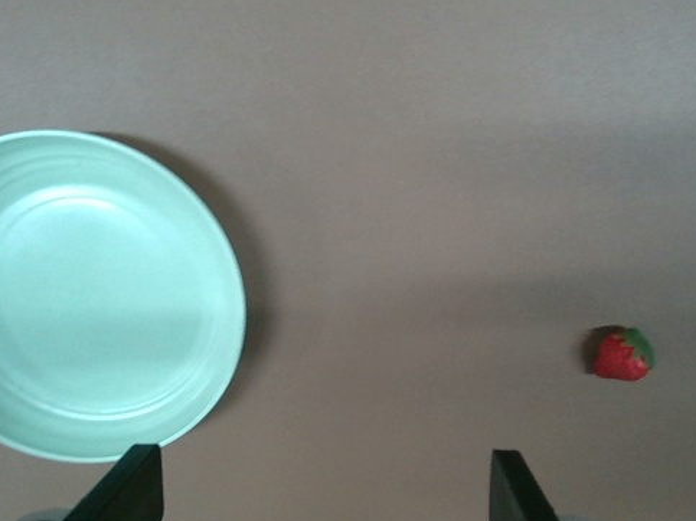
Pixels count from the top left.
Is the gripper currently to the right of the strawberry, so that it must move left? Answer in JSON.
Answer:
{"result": false}
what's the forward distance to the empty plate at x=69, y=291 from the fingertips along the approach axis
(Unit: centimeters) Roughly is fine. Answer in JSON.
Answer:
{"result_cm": 18}
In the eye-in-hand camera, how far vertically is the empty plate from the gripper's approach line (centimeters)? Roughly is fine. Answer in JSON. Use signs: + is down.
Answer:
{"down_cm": -3}
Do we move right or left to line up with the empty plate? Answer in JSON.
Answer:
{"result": "left"}
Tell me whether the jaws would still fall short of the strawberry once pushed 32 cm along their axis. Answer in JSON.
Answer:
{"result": false}
